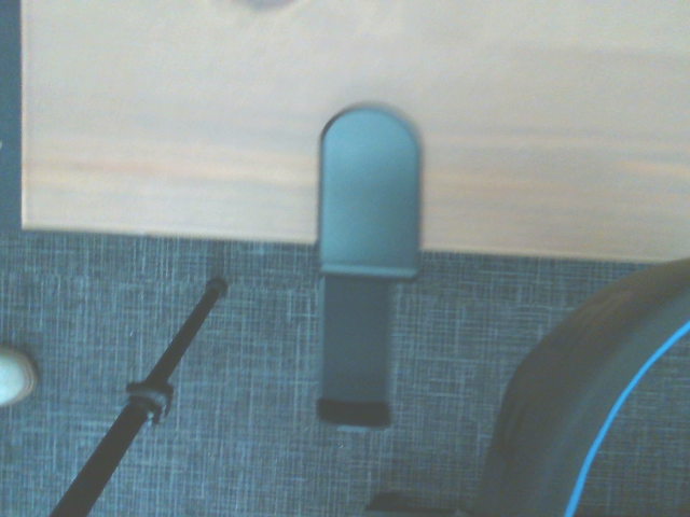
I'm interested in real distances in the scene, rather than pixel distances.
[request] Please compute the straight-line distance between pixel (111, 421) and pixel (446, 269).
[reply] Approx. 57.7 cm.
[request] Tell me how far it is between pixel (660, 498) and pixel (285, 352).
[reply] Approx. 64.3 cm.
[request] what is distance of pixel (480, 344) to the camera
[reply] Approx. 103.2 cm.
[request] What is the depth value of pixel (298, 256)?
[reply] Approx. 101.7 cm.
